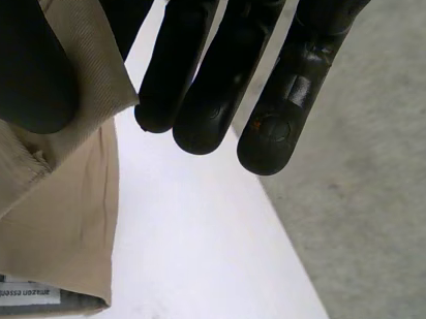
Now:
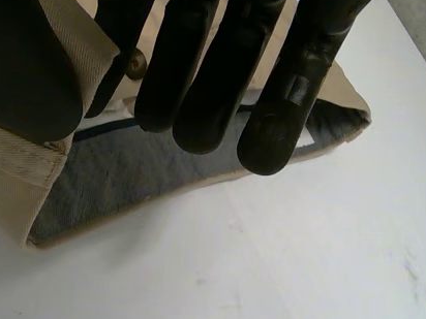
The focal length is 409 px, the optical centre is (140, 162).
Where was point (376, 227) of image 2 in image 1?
[130, 286]
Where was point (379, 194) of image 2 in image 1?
[142, 255]
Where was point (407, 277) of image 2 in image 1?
out of view
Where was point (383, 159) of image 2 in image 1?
[155, 222]
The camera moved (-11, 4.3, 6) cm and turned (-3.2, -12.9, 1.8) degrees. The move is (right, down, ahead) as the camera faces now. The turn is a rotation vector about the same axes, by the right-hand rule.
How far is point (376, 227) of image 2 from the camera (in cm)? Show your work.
Match in image 1: (130, 286)
Lens distortion: small
Without the rotation = (130, 286) rotated by (3.2, 12.9, -1.8) degrees = (226, 262)
Parallax in x = 226 - 376 = -150 px
Pixels from centre = 226 - 140 = 86 px
Depth = (focal length × move right - pixels from centre × move ahead) / parallax = (409 × (-11) - 86 × 6) / (-150) = (-4499 - 516) / (-150) = -5015 / (-150) = 33.4 cm
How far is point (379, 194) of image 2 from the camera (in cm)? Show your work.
Match in image 1: (142, 255)
Lens distortion: small
Without the rotation = (142, 255) rotated by (3.2, 12.9, -1.8) degrees = (238, 232)
Parallax in x = 238 - 379 = -141 px
Pixels from centre = 238 - 140 = 98 px
Depth = (focal length × move right - pixels from centre × move ahead) / parallax = (409 × (-11) - 98 × 6) / (-141) = (-4499 - 588) / (-141) = -5087 / (-141) = 36.1 cm
